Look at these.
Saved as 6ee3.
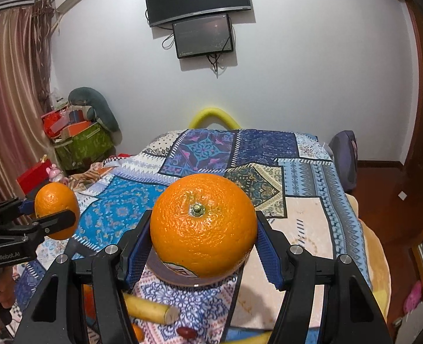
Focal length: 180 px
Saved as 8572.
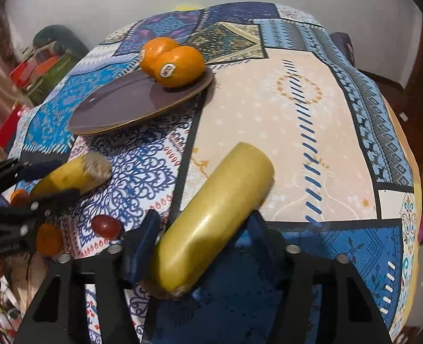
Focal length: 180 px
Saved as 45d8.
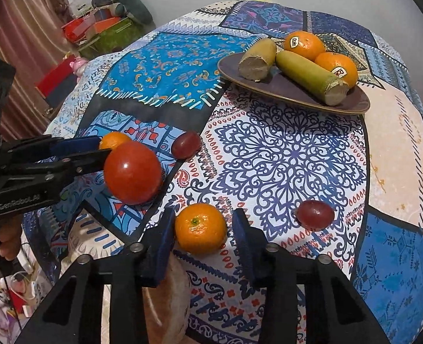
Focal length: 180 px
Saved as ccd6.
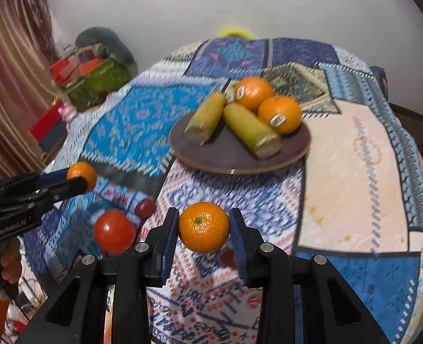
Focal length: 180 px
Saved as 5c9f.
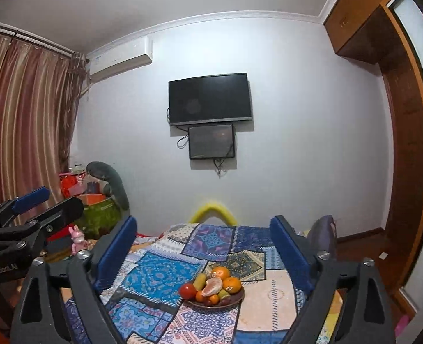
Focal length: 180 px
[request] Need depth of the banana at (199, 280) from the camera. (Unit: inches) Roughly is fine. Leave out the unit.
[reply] 20
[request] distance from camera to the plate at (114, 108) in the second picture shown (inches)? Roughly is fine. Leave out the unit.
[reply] 8
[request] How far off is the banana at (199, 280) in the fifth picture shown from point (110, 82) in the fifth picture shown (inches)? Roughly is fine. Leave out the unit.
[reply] 84
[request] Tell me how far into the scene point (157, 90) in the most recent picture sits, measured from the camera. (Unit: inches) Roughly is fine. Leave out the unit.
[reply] 62
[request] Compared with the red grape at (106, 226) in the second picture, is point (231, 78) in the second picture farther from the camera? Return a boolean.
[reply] True
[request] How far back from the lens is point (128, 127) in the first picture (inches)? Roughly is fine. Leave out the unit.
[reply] 59
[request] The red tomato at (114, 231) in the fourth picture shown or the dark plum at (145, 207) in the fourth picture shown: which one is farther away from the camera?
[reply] dark plum
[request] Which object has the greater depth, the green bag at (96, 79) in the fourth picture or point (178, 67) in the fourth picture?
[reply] green bag at (96, 79) in the fourth picture
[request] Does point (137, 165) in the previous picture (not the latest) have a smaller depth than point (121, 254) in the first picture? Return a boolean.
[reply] False
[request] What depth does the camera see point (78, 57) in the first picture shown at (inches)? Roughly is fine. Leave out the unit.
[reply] 44
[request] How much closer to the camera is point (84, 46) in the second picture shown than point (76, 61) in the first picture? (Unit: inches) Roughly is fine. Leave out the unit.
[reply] 9
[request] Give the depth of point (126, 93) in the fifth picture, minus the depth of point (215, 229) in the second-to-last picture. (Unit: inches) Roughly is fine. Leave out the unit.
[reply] 61
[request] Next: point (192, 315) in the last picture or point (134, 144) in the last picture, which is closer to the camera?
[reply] point (192, 315) in the last picture
